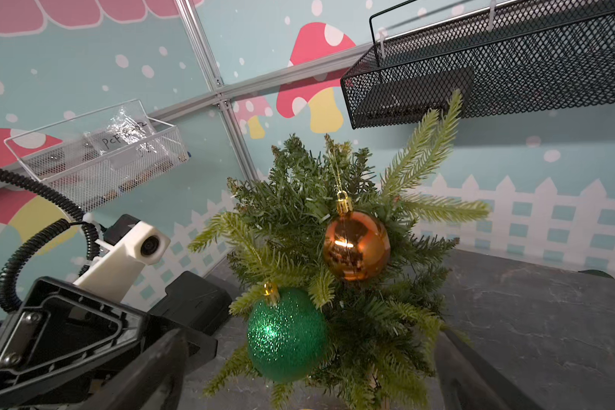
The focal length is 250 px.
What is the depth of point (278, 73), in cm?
63.7
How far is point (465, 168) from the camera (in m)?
0.538
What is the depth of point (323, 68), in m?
0.567
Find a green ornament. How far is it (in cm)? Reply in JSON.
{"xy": [285, 327], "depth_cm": 16.7}
